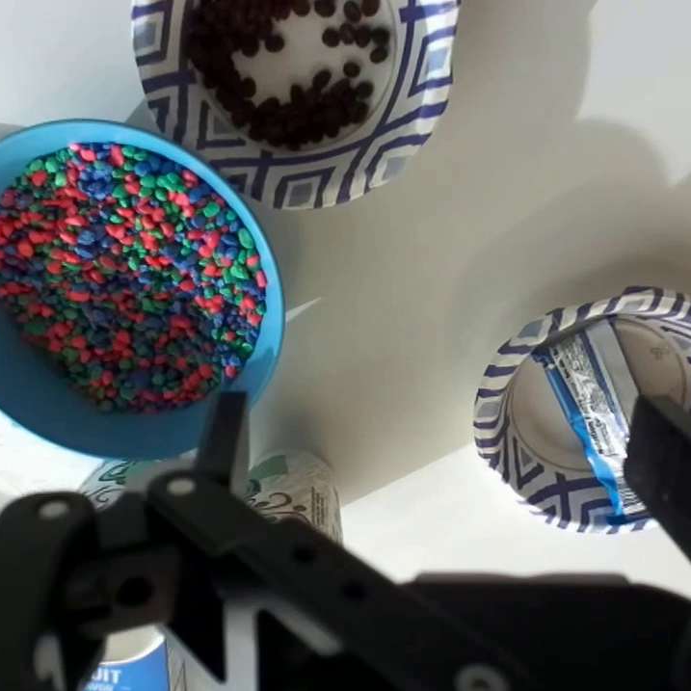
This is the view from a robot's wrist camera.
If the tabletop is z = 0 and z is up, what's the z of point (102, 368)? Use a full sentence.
Relative to the tabletop, the height of point (102, 368) is 3.8 centimeters.
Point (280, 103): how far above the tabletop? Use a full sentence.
Relative to the tabletop, the height of point (280, 103) is 0.0 centimeters.
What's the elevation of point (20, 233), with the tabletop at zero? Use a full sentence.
Relative to the tabletop, the height of point (20, 233) is 3.8 centimeters.
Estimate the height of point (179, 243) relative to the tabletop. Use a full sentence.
Point (179, 243) is 4.2 centimeters above the tabletop.
